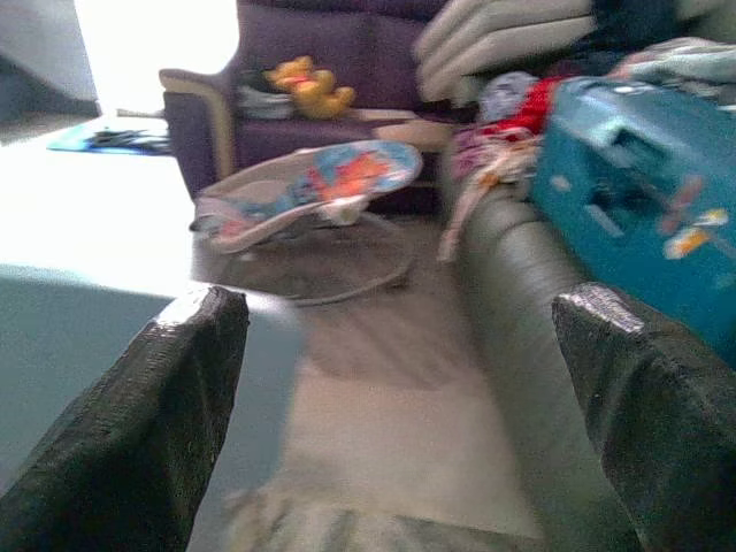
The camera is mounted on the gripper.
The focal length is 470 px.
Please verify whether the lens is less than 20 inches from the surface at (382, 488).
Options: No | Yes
No
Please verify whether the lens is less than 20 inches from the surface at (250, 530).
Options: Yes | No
No
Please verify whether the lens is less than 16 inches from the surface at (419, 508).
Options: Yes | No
No
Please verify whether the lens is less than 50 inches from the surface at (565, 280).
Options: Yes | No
Yes
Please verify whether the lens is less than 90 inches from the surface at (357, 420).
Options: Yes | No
Yes
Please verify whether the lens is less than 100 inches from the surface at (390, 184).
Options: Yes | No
Yes
